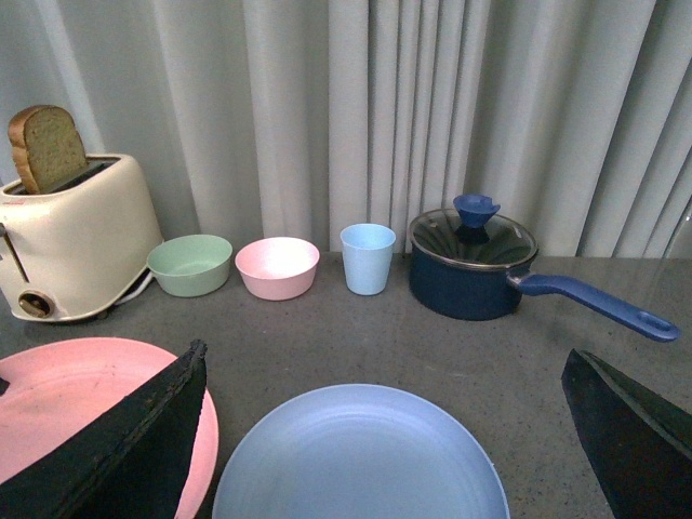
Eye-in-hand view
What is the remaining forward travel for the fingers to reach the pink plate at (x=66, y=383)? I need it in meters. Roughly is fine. 0.23 m
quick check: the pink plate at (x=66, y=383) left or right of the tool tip left
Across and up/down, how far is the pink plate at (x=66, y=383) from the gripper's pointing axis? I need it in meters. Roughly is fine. left by 0.29 m; down by 0.24 m
